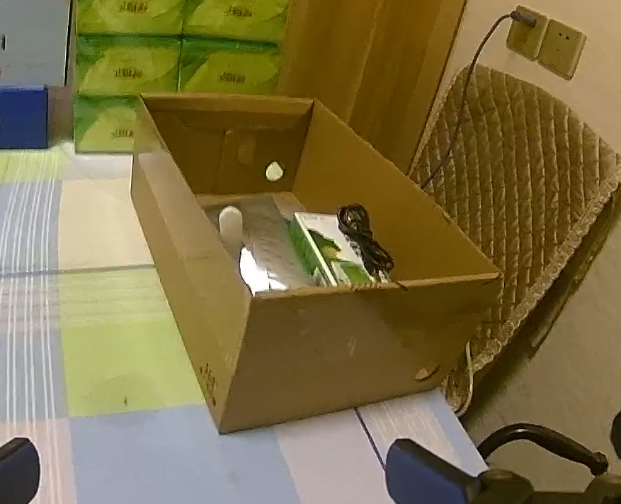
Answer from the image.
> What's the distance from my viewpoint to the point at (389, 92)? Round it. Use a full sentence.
From the viewpoint of this photo, the point at (389, 92) is 107cm away.
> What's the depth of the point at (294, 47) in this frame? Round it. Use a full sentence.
Seen from the camera, the point at (294, 47) lies at a depth of 92cm.
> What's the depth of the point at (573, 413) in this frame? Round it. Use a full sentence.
The range from the camera to the point at (573, 413) is 84cm.
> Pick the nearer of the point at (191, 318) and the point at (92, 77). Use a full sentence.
Of the two, the point at (191, 318) and the point at (92, 77), the one nearest the camera is the point at (191, 318).
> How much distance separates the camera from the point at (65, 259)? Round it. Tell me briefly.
Measured from the camera, the point at (65, 259) is 47cm away.
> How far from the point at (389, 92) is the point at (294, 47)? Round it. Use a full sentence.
A straight line from the point at (294, 47) to the point at (389, 92) would be 25cm long.
